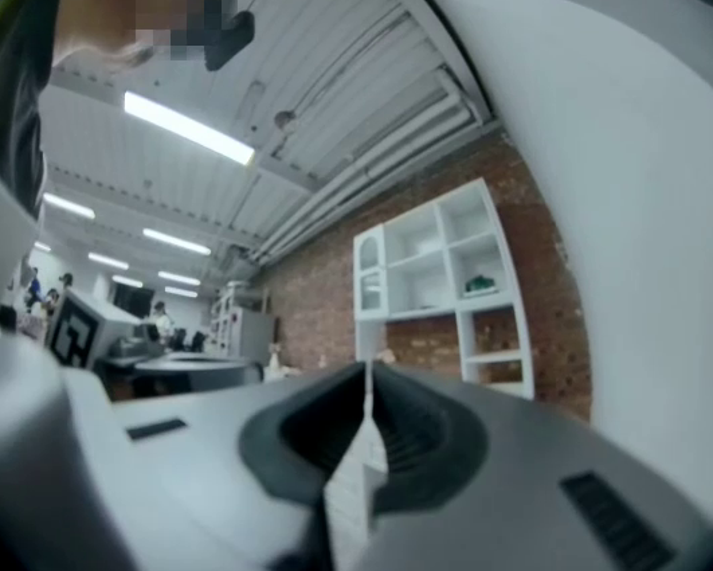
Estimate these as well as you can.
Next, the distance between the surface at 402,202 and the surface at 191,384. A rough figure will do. 185 centimeters
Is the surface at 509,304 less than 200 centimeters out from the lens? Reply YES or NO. YES
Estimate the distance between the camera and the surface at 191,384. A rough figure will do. 12 centimeters
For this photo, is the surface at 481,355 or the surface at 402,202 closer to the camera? The surface at 481,355
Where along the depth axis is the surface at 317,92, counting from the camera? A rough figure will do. 120 centimeters
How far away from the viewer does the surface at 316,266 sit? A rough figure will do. 255 centimeters
